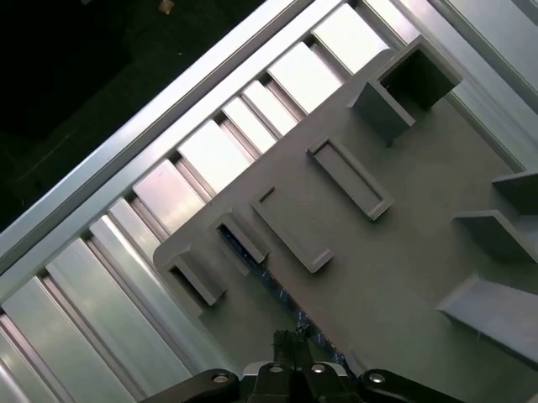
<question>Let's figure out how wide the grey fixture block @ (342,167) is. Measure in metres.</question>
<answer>I'd say 0.018 metres.</answer>
